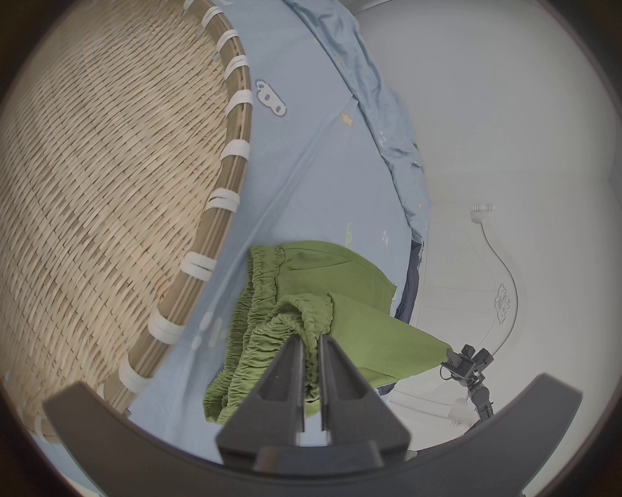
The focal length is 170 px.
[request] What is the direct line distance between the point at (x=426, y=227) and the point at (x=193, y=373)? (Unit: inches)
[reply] 39.0
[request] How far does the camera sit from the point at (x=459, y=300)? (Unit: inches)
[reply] 30.0
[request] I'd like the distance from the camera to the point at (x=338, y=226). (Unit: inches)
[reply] 10.1
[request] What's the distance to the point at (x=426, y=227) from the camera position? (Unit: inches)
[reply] 30.2
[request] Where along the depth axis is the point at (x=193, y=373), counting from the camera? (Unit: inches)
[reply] 4.0
